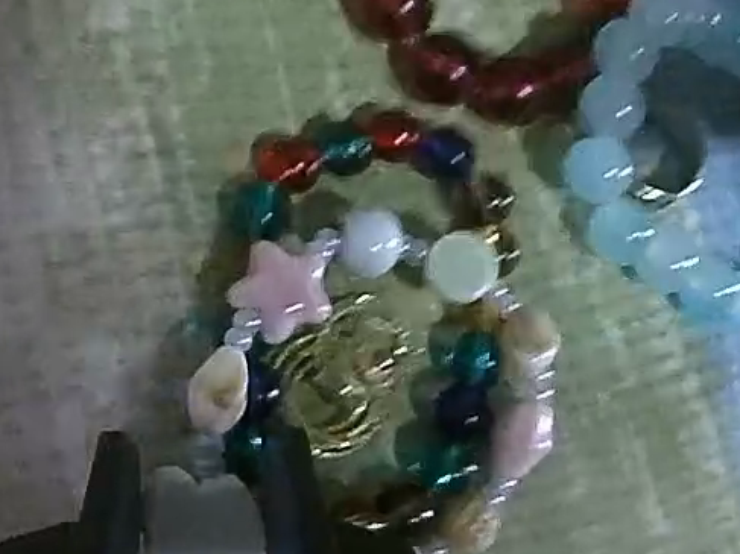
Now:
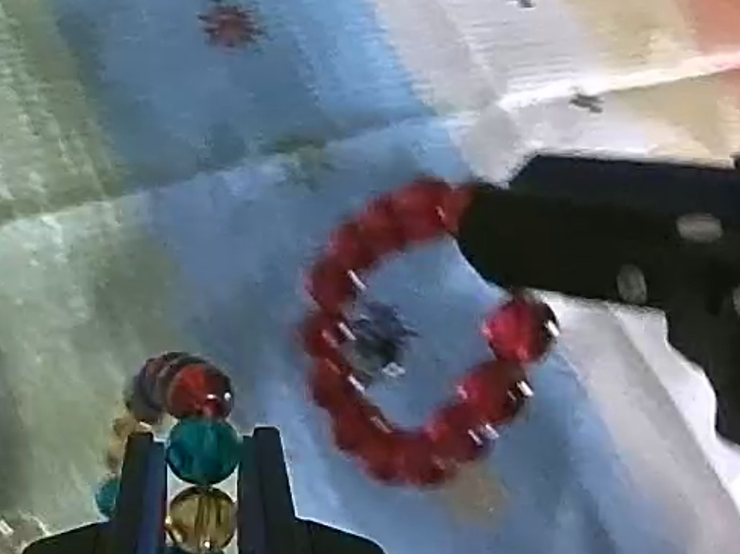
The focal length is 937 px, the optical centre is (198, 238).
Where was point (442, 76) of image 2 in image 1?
out of view
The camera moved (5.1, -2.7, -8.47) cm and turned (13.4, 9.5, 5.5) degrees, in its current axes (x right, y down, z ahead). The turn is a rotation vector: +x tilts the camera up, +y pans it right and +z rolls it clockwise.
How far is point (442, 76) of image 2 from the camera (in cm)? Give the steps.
Same point in image 1: out of view, so can't triangulate
Depth by eye ≈ 33.8 cm
